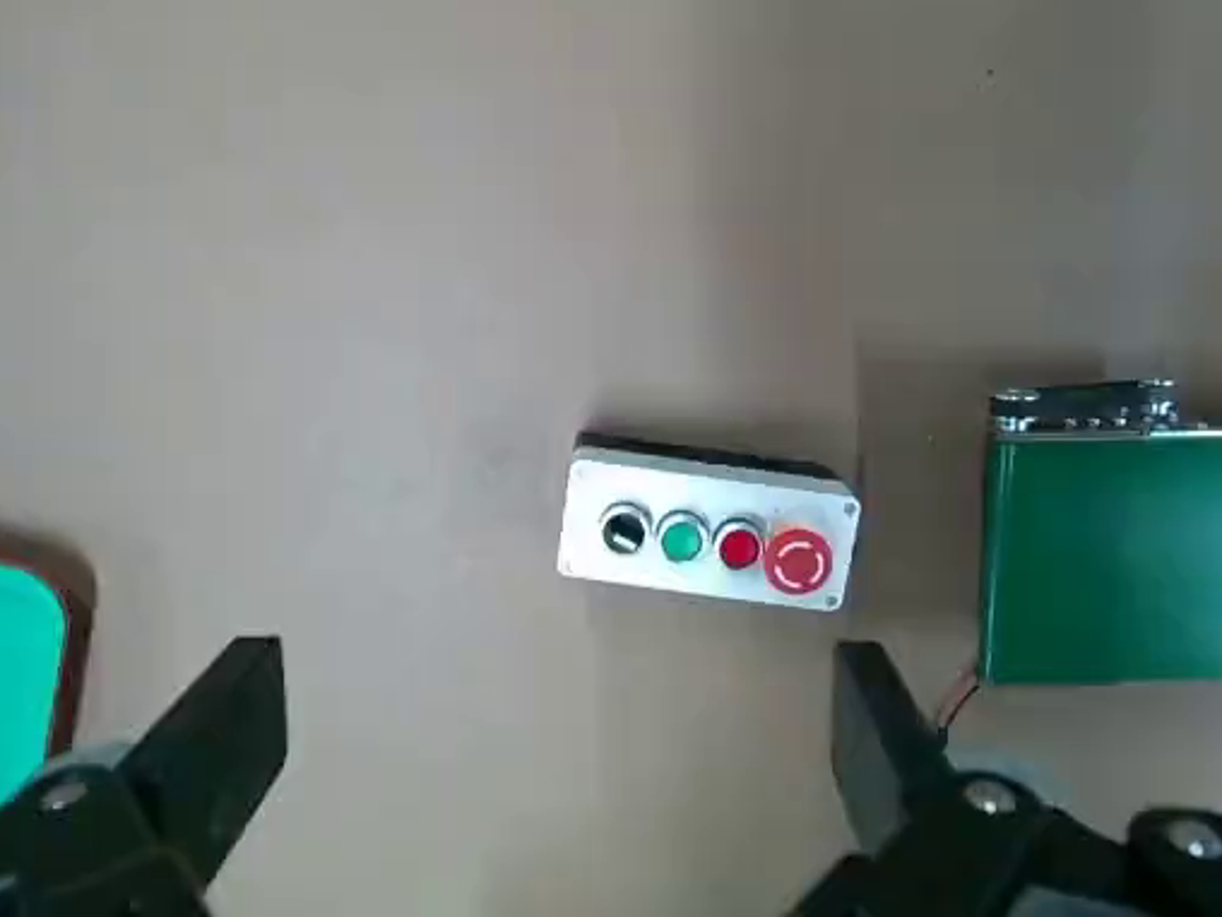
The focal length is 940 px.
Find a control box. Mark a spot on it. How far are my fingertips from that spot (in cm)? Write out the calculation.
Where the fingertips would meet: at (565, 655), depth ≈ 15.6 cm
Control box: at (698, 521), depth ≈ 53.6 cm
Forward = object depth - fingertip depth = 53.6 - 15.6 = 38.0 cm
Right of the fingertips ≈ 5.6 cm
Down from the fingertips ≈ 4.6 cm
Total distance = sqrt(forward^2 + right^2 + down^2) = sqrt(38.0^2 + 5.6^2 + 4.6^2) = 38.7 cm
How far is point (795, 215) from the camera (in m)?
0.580
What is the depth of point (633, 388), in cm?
59.7
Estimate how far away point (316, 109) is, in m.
0.568
